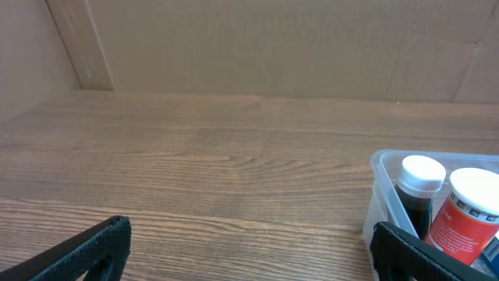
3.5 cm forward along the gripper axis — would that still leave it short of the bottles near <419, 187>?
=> Yep.
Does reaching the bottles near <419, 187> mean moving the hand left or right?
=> Relative to the end effector, the bottles near <419, 187> falls on the right.
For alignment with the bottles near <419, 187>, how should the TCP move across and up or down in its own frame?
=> To line the gripper up with the bottles near <419, 187> in its own frame, it should move 12.6 cm to the right and 4.2 cm down.
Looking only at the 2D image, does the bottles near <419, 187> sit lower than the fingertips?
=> Nope.
